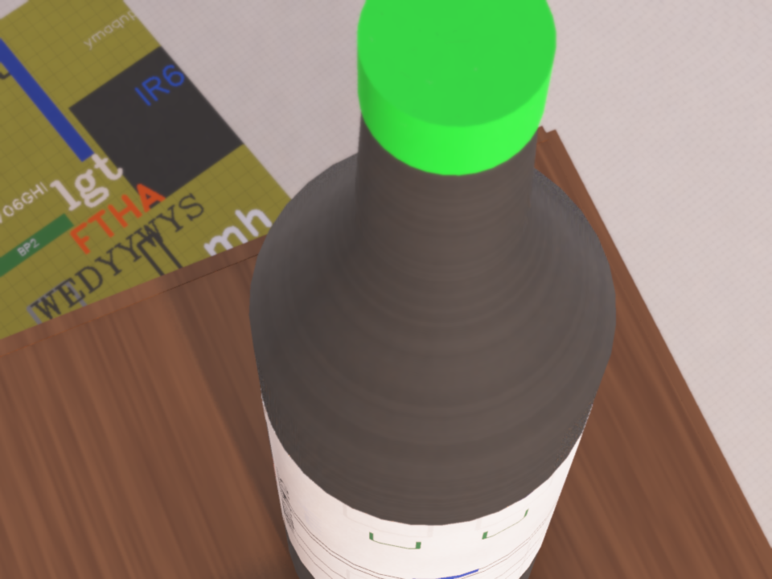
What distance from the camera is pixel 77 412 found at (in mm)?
576

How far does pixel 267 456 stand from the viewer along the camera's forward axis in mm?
571

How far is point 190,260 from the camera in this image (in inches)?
49.07

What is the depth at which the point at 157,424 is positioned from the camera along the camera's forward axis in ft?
1.89

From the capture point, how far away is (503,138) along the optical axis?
28.6cm

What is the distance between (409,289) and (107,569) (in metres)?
0.25

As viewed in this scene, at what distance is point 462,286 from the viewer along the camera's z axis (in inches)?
13.28

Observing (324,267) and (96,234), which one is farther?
(96,234)

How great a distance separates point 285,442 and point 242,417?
0.17 m

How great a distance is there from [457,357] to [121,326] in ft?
0.83

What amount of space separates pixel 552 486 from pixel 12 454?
0.21 meters

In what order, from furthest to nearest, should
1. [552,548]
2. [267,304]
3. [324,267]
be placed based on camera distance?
[552,548] → [267,304] → [324,267]

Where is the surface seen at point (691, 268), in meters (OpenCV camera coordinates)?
(0.354, -0.025, 2.193)

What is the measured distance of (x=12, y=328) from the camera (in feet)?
4.03

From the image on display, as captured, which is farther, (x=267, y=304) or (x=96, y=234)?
(x=96, y=234)

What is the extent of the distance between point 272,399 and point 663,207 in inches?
73.47

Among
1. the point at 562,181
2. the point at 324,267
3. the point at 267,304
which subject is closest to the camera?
the point at 324,267

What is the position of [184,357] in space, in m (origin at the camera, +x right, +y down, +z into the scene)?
(-0.062, 0.021, 0.582)

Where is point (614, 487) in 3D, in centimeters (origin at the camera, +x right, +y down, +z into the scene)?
(6.9, 6.0, 56.9)

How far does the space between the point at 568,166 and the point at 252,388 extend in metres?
0.12

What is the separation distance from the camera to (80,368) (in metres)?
0.58

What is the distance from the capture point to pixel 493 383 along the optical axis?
0.36m
